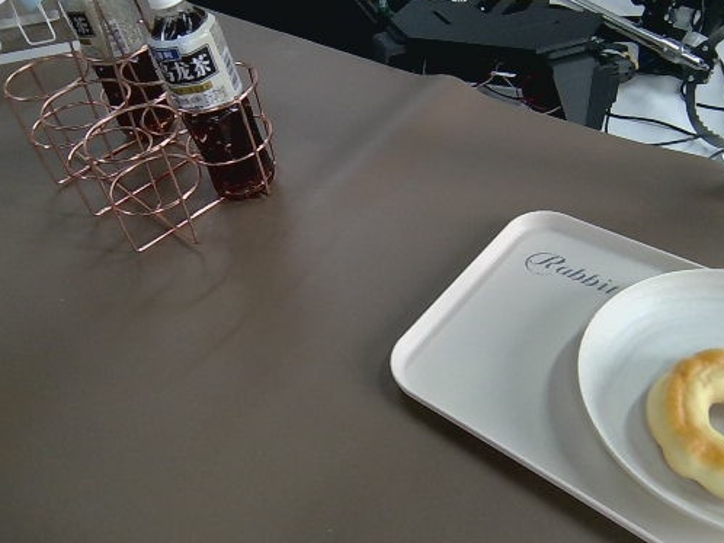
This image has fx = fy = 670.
Measured from the camera, the farther of pixel (x=233, y=113) and pixel (x=307, y=415) is pixel (x=233, y=113).
Looking through the camera, pixel (x=534, y=532) is about 0.410 m away.
Of pixel (x=567, y=283) and pixel (x=50, y=519), the camera is farther from pixel (x=567, y=283).
Between pixel (x=186, y=60) and pixel (x=41, y=269), the one that lies farther from the camera is pixel (x=41, y=269).
